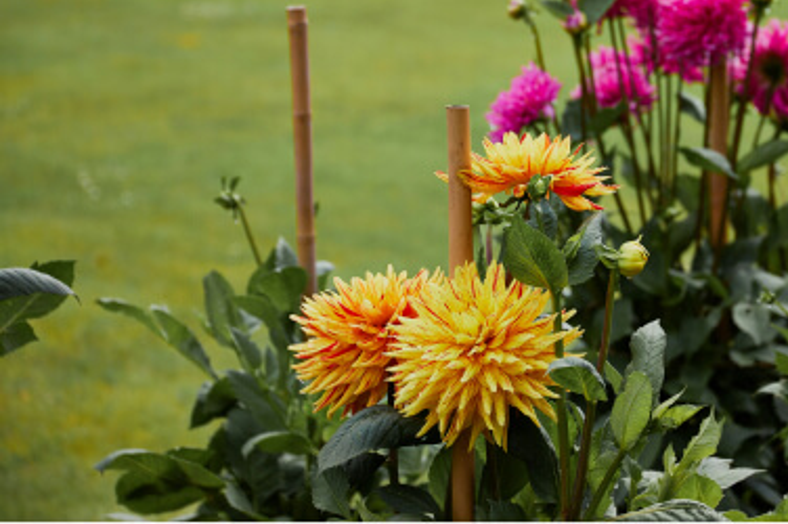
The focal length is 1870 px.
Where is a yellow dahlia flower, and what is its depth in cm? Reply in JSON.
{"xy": [476, 355], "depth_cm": 173.2}
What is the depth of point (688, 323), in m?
2.679
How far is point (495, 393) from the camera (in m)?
1.722
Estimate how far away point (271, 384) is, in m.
2.529
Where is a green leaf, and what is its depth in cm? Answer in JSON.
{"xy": [374, 434], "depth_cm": 183.9}
